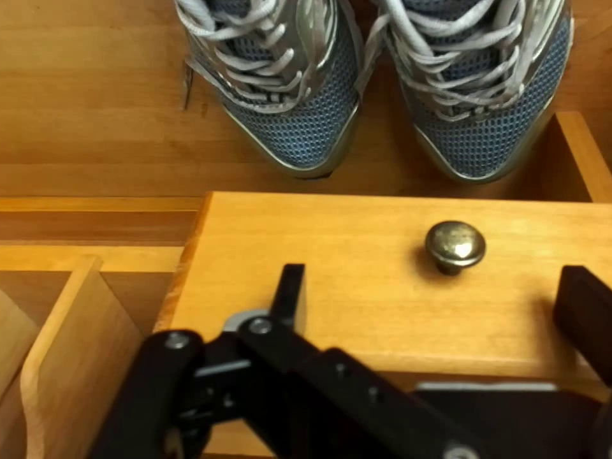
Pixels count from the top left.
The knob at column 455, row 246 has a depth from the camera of 15.7 cm.
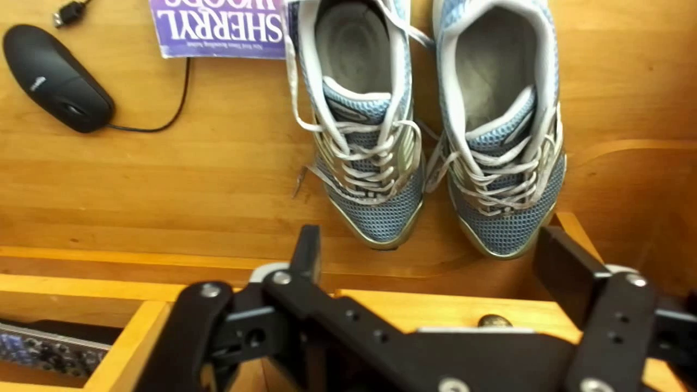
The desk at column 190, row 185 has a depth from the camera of 45.6 cm.
